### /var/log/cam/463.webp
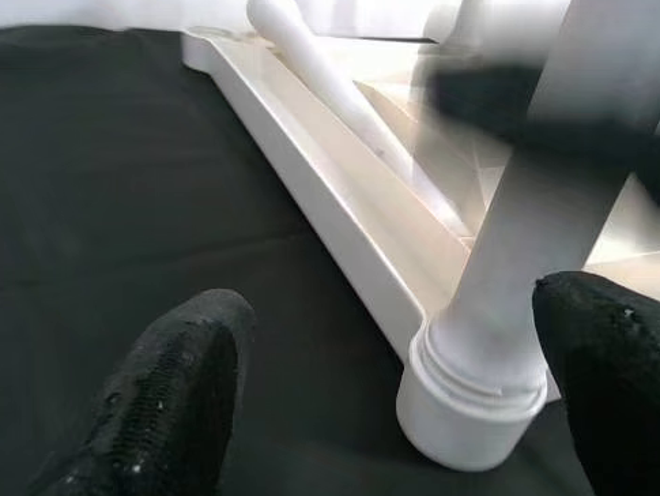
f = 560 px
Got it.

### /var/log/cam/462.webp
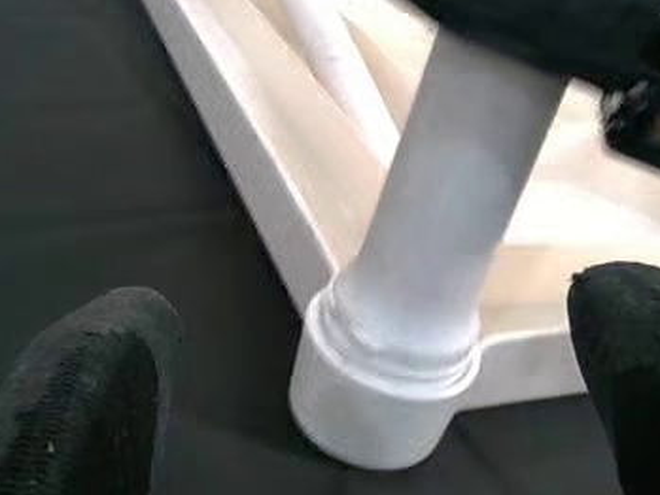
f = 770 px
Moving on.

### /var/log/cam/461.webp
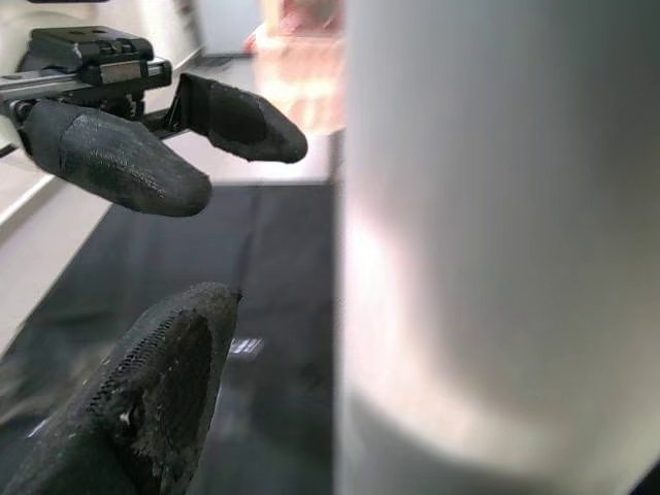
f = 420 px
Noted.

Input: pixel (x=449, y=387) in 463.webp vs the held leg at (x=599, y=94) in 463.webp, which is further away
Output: Pixel (x=449, y=387) in 463.webp
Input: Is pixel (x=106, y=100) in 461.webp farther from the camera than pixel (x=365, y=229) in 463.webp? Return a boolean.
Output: False
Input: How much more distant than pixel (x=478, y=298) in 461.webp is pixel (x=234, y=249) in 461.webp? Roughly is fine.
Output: 29 centimeters
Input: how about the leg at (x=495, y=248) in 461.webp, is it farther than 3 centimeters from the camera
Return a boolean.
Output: True
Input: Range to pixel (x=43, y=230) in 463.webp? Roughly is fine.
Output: 31 centimeters
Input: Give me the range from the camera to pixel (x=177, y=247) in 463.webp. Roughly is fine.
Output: 32 centimeters
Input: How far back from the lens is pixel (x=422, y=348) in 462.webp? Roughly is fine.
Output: 22 centimeters
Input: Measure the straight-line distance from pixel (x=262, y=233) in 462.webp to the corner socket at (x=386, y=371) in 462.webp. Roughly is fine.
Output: 11 centimeters
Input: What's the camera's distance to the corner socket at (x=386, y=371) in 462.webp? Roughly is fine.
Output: 22 centimeters
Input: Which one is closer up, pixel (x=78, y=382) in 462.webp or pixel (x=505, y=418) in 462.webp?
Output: Pixel (x=78, y=382) in 462.webp
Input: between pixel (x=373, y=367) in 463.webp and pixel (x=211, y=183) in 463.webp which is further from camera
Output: Pixel (x=211, y=183) in 463.webp
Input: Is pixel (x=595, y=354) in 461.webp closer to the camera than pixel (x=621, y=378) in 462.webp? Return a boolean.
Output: True
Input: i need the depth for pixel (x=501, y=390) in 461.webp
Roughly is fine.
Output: 7 centimeters
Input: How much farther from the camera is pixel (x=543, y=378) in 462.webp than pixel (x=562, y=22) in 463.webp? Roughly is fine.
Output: 13 centimeters
